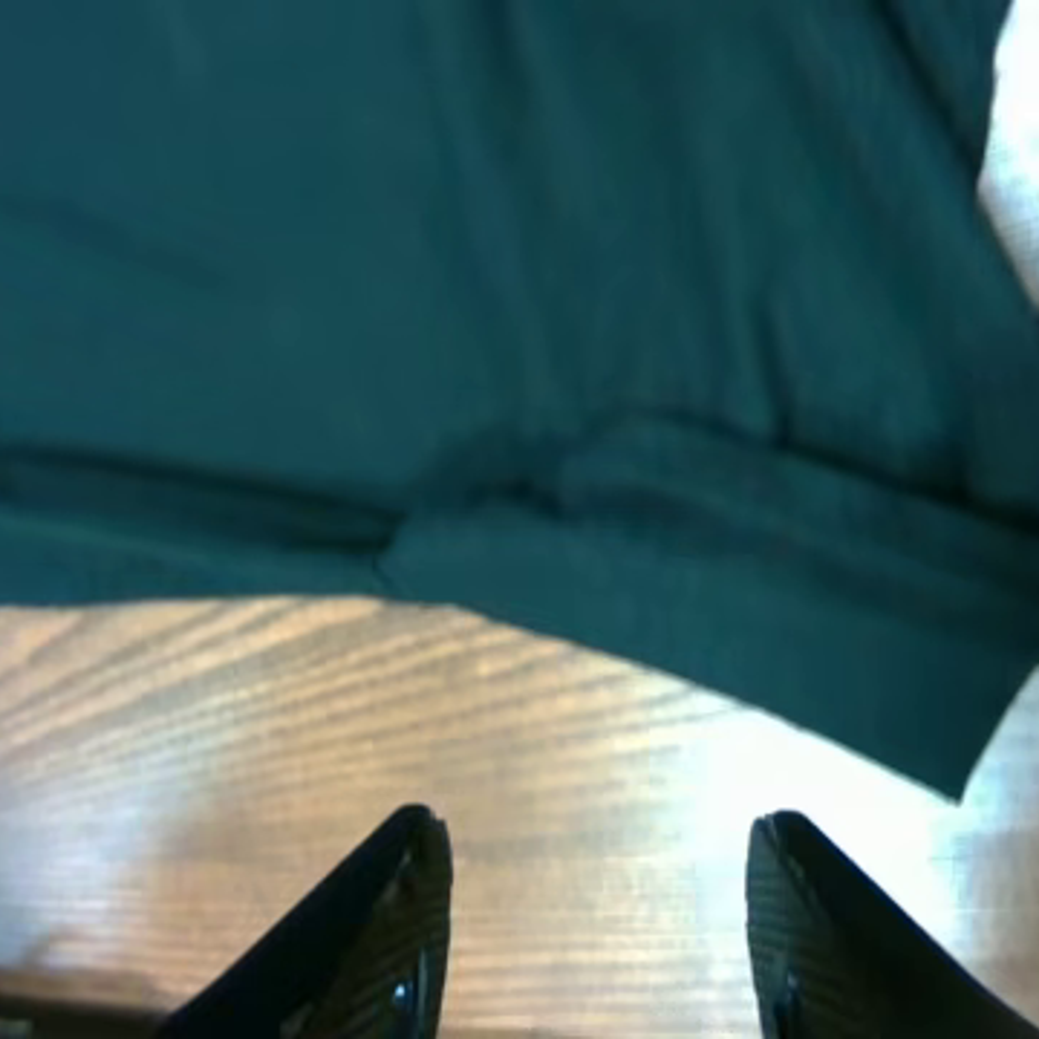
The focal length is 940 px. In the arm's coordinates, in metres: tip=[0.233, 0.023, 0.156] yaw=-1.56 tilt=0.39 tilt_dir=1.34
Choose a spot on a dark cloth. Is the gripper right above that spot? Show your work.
Dark cloth: at (492, 304)
Where the gripper would land: (842, 454)
Gap right in the image ≈ -0.101 m
Gap up in the image ≈ 0.032 m
Image right, in the arm's axes = (cos(yaw), sin(yaw)) = (cos(-1.56), sin(-1.56)) = (0.011, -1.000)
Image up, in the arm's axes = (-sin(yaw), cos(yaw)) = (1.000, 0.011)
Move = gap right × image right + gap up × image up = -0.101 × (0.011, -1.000) + 0.032 × (1.000, 0.011) = (0.031, 0.101) m
Target = tip + move = (0.233, 0.023) + (0.031, 0.101) = (0.264, 0.124) m
Distance to move = √(0.031² + 0.101²) = 0.106 m
Lined up (within 0.02 m)? 0.106 ≥ 0.02, so no
